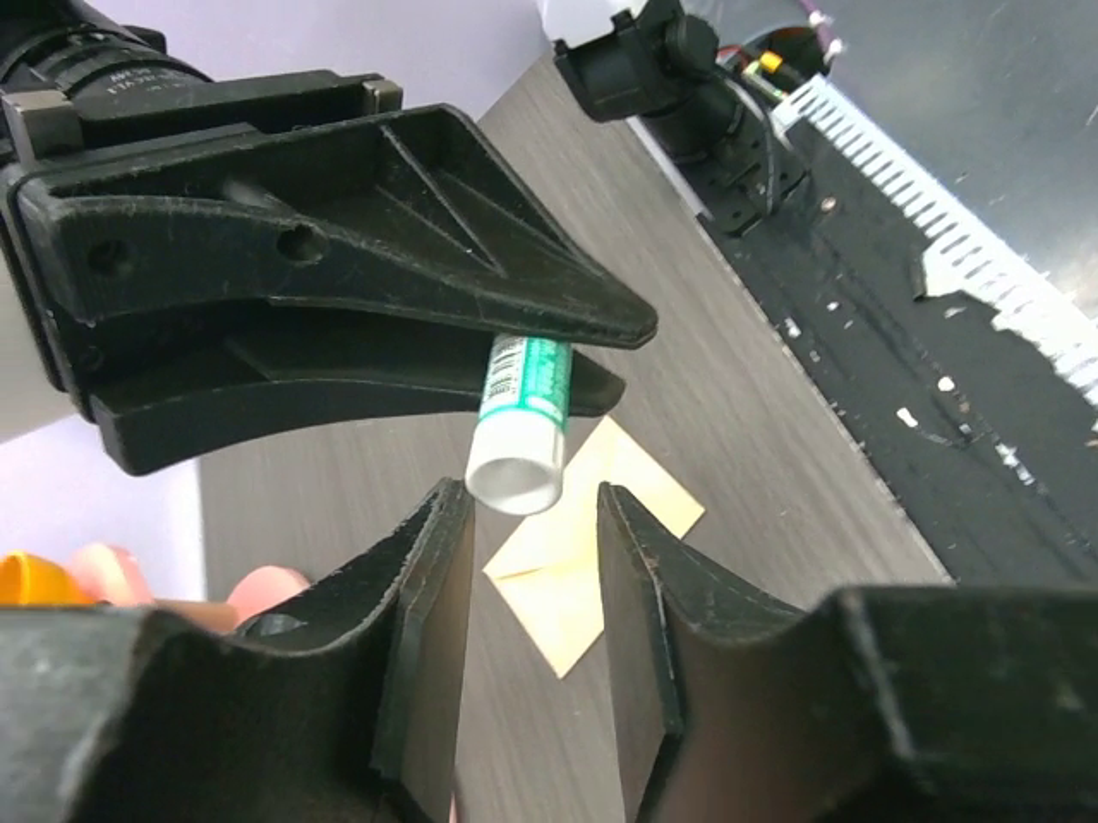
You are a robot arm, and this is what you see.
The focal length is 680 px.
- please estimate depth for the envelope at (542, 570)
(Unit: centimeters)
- 51.1 cm
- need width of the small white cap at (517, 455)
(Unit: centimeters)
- 1.9 cm
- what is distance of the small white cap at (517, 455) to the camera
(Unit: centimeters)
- 12.8 cm
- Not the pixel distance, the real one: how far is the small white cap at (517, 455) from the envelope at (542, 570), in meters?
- 0.398 m
